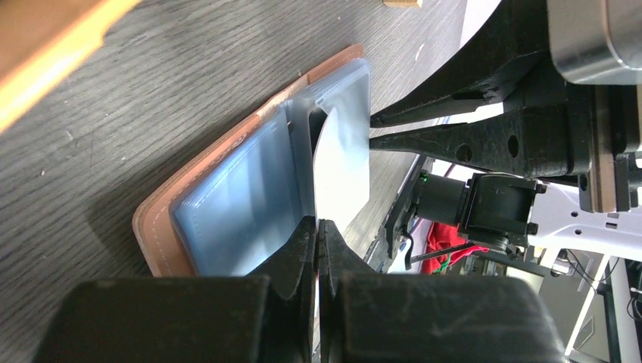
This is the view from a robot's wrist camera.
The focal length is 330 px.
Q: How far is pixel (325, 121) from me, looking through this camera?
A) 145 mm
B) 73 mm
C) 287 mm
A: A) 145 mm
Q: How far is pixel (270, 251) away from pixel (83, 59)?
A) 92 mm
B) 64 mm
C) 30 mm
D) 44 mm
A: A) 92 mm
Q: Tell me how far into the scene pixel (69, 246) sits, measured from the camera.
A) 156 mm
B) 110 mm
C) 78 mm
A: C) 78 mm
